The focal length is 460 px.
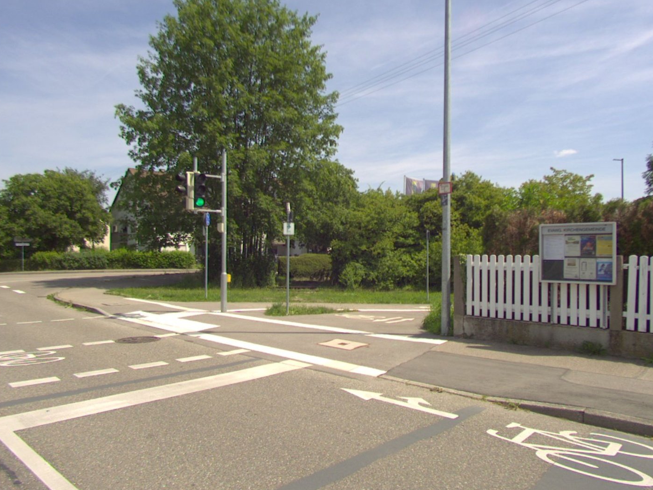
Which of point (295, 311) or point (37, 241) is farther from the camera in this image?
point (37, 241)

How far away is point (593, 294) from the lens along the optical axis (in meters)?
6.77

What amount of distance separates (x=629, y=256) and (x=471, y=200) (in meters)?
17.3

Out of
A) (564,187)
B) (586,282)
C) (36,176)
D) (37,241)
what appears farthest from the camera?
(36,176)

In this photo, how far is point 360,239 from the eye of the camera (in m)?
23.6

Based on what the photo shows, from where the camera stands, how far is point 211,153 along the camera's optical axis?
20.4 meters

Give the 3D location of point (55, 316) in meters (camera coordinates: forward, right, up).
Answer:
(12.14, -6.99, -1.81)

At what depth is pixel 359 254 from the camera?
23.0 m

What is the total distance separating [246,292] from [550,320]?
46.6 ft

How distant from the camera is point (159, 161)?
23727mm

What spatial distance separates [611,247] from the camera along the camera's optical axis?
6381mm

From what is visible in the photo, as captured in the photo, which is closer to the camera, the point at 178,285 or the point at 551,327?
the point at 551,327

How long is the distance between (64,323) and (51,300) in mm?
6995

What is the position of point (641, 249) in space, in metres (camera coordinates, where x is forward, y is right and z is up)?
(6.36, 4.38, -0.06)

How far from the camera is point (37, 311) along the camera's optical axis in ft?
44.0

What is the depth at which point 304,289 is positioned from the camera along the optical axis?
23.3m

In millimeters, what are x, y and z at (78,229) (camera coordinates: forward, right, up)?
(43921, -23125, 1426)

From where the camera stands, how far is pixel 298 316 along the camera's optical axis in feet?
38.0

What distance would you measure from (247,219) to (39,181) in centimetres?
3422

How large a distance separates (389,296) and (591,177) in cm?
1635

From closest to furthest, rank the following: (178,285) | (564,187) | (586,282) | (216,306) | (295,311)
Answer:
(586,282), (295,311), (216,306), (178,285), (564,187)

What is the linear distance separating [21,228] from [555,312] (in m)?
47.8

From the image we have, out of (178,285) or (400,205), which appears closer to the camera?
(178,285)
